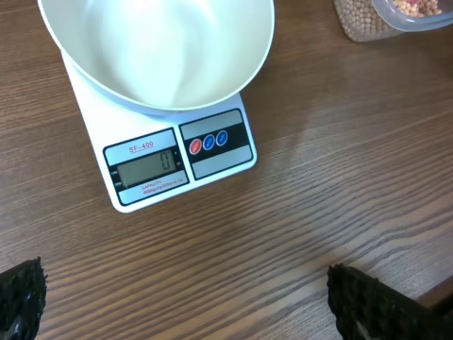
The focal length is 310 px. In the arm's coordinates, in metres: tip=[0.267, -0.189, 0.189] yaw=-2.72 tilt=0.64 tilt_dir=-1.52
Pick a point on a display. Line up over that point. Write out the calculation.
Display: at (150, 166)
Spot straight below the gripper: (136, 233)
Error right in the picture ≈ 0.008 m
Error up in the picture ≈ 0.062 m
Picture right, in the arm's axes = (cos(yaw), sin(yaw)) = (cos(-2.72), sin(-2.72)) = (-0.912, -0.409)
Picture up, in the arm's axes = (-sin(yaw), cos(yaw)) = (0.409, -0.912)
Move = error right * picture right + error up * picture up = 0.008 * (-0.912, -0.409) + 0.062 * (0.409, -0.912) = (0.018, -0.060) m
Goal = tip + move = (0.267, -0.189) + (0.018, -0.060) = (0.285, -0.249) m
Distance to move = sqrt(0.018^2 + (-0.060)^2) = 0.063 m
Already lined up (within 0.02 m)? 0.063 >= 0.02, so no
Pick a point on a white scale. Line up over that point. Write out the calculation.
White scale: at (165, 154)
Spot straight below the gripper: (136, 233)
Error right in the picture ≈ 0.022 m
Error up in the picture ≈ 0.074 m
Picture right, in the arm's axes = (cos(yaw), sin(yaw)) = (cos(-2.72), sin(-2.72)) = (-0.912, -0.409)
Picture up, in the arm's axes = (-sin(yaw), cos(yaw)) = (0.409, -0.912)
Move = error right * picture right + error up * picture up = 0.022 * (-0.912, -0.409) + 0.074 * (0.409, -0.912) = (0.010, -0.076) m
Goal = tip + move = (0.267, -0.189) + (0.010, -0.076) = (0.277, -0.265) m
Distance to move = sqrt(0.010^2 + (-0.076)^2) = 0.077 m
Already lined up (within 0.02 m)? 0.077 >= 0.02, so no
